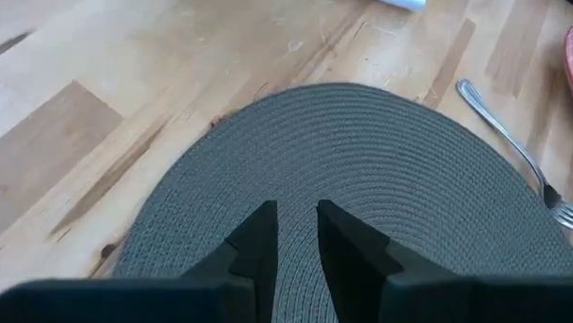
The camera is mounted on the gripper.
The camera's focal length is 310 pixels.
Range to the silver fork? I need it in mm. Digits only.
259

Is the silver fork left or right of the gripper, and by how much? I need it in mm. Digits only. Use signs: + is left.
-239

